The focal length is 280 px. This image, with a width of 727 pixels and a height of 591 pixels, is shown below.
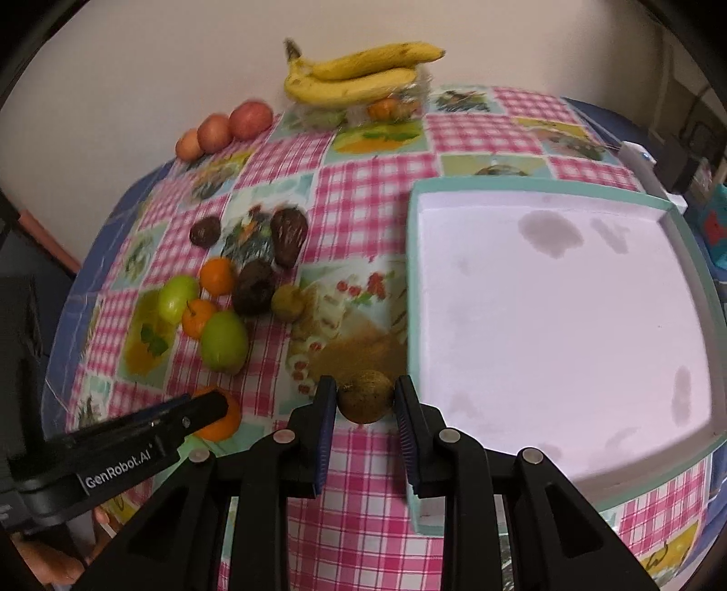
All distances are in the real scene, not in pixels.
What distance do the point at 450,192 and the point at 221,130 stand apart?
0.415 m

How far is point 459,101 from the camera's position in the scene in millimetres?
300

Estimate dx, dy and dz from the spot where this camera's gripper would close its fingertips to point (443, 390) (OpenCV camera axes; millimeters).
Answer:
(46, 9, 22)

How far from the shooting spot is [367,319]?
0.186 m

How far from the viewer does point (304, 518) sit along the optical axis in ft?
0.445

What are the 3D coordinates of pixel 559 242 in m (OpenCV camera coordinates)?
(0.152, -0.053, 0.171)

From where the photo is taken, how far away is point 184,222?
308 mm

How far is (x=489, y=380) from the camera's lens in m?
0.147

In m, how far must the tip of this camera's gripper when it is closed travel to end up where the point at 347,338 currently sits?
0.059

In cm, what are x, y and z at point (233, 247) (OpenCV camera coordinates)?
(-12.9, -6.5, 25.5)

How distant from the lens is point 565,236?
0.172 m

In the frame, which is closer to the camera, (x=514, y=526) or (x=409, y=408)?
(x=514, y=526)

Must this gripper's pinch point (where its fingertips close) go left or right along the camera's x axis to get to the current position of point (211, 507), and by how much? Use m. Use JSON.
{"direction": "left", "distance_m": 0.039}

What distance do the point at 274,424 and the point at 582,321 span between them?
0.217 m

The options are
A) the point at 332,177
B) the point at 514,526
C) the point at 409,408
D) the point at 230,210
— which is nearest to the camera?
the point at 514,526

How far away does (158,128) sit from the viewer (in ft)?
1.324

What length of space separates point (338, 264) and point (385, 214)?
0.059m

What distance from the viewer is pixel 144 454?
70 mm

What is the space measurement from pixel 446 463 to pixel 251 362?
16.2 centimetres

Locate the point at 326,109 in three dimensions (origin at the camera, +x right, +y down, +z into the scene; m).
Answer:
(-0.043, -0.247, 0.273)

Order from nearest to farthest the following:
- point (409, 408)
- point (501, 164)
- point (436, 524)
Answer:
1. point (409, 408)
2. point (436, 524)
3. point (501, 164)

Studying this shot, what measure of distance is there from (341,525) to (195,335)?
174mm

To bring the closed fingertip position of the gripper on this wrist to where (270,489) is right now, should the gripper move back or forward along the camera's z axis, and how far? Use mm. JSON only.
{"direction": "back", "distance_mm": 76}

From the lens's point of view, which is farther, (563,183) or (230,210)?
(230,210)

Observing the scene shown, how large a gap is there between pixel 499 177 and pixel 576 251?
0.271ft

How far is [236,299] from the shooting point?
0.193 meters
